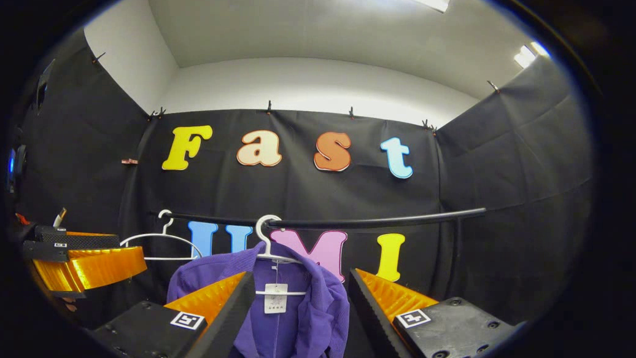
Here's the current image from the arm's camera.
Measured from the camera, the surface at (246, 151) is 919 mm away.
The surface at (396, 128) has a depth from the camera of 1138 mm.
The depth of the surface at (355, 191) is 915 mm.
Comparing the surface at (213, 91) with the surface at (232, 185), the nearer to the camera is the surface at (232, 185).
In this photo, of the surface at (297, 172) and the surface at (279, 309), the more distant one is the surface at (297, 172).
